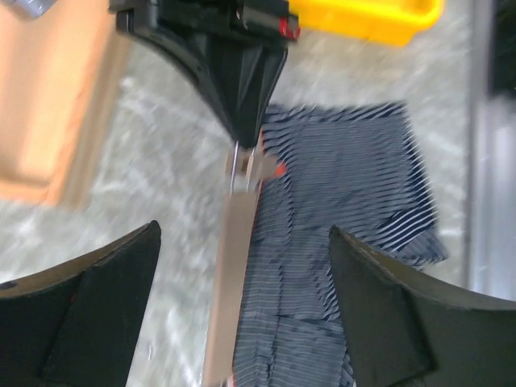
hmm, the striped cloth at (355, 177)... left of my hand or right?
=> Should be right.
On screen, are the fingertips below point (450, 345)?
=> No.
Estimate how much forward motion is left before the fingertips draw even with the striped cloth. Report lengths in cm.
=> 17.0 centimetres.
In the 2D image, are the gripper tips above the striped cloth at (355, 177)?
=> No.
